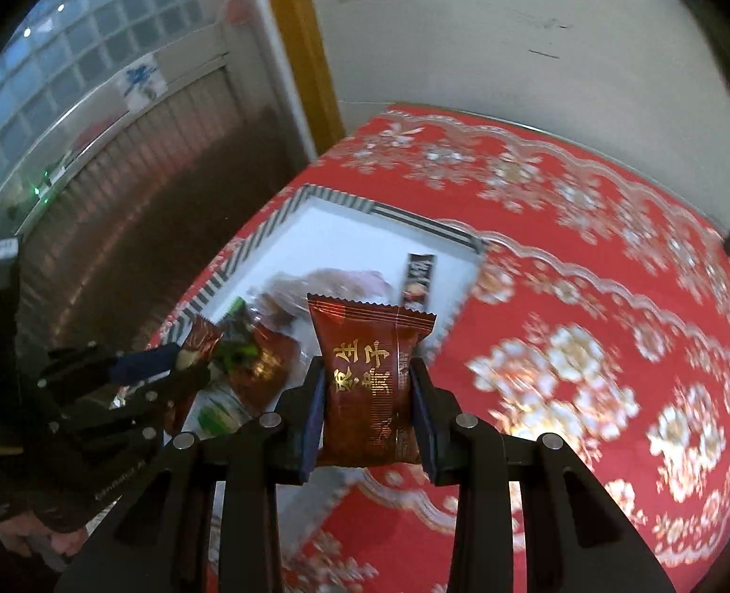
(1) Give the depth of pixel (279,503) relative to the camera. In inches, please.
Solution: 7.2 inches
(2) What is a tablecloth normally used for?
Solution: It covers a table to protect and decorate it.
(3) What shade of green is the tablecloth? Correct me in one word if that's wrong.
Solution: Red
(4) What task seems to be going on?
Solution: Picking up a wrapped snack
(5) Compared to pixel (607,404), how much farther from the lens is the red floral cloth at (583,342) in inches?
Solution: 1.4 inches
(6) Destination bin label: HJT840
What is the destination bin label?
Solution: It's HJT840
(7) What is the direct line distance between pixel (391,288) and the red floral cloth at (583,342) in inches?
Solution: 7.5 inches
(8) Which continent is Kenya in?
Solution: Kenya is in Africa.
